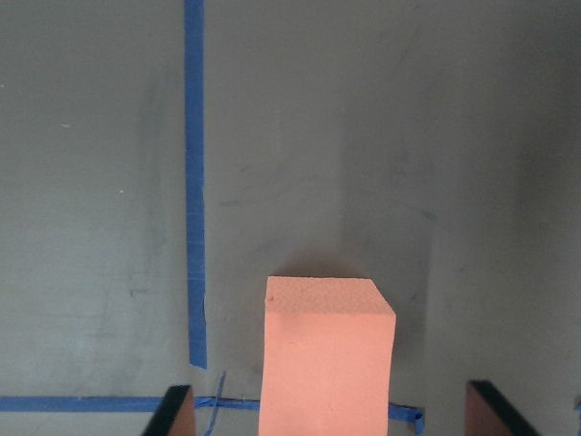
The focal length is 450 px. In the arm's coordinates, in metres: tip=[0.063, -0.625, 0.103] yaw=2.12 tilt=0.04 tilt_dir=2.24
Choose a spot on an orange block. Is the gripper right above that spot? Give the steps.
Orange block: pixel (328, 341)
Where the gripper would land: (318, 356)
Gap right in the picture ≈ 0.004 m
Gap up in the picture ≈ 0.007 m
Picture right, in the arm's axes = (cos(yaw), sin(yaw)) = (cos(2.12), sin(2.12)) = (-0.522, 0.853)
Picture up, in the arm's axes = (-sin(yaw), cos(yaw)) = (-0.853, -0.522)
Move = gap right × picture right + gap up × picture up = 0.004 × (-0.522, 0.853) + 0.007 × (-0.853, -0.522) = (-0.008, 0.000) m
Target = tip + move = (0.063, -0.625) + (-0.008, 0.000) = (0.055, -0.625) m
Distance to move = √((-0.008)² + 0.000²) = 0.008 m
Lined up (within 0.02 m)? 0.008 < 0.02, so yes
